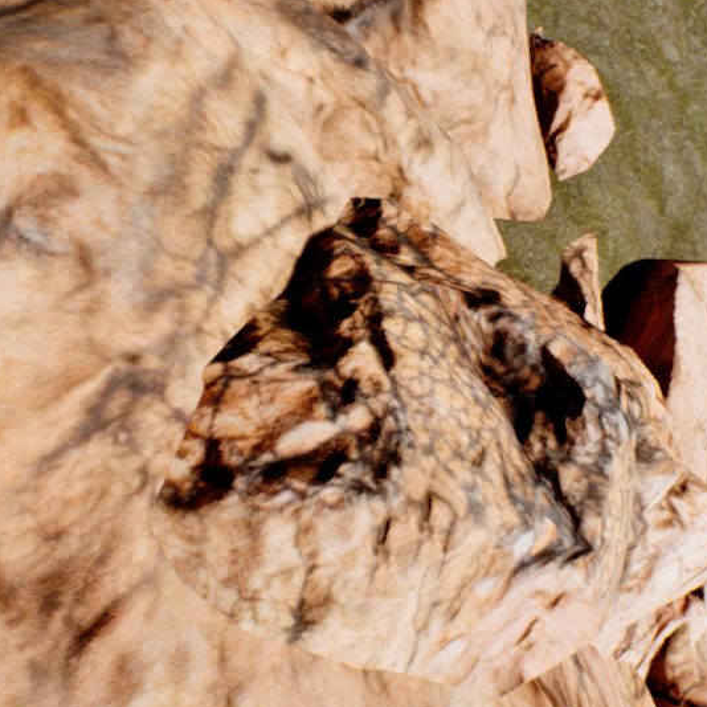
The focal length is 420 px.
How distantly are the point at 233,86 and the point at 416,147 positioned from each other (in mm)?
2624

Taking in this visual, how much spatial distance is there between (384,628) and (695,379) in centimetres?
943

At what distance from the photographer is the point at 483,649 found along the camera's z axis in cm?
369

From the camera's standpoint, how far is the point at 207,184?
14.7 ft

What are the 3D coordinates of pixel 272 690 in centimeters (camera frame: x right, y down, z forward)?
(-56, 235, 291)

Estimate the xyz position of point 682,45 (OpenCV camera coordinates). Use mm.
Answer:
(10440, -9722, 13123)

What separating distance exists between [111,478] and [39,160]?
105 inches

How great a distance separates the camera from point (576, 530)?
12.9ft

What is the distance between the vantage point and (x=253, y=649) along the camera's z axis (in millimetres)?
3065

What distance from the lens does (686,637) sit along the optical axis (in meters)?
8.02

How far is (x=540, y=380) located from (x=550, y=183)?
23.6 feet

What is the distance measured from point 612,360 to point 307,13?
668 centimetres

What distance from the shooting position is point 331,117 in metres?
5.96

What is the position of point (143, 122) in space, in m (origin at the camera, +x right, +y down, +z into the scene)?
(-1.96, -2.17, 4.17)

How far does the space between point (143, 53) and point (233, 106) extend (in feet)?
3.22

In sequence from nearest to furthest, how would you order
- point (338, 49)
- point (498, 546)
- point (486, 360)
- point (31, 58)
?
point (498, 546)
point (31, 58)
point (486, 360)
point (338, 49)

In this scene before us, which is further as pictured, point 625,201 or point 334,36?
point 625,201

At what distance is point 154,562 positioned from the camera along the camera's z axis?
10.5 ft

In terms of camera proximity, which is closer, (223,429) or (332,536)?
(332,536)

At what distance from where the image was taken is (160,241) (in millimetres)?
3965

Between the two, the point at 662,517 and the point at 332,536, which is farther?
the point at 662,517

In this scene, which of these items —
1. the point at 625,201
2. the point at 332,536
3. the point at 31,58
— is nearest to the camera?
the point at 332,536

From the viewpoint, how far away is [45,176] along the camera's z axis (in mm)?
3672
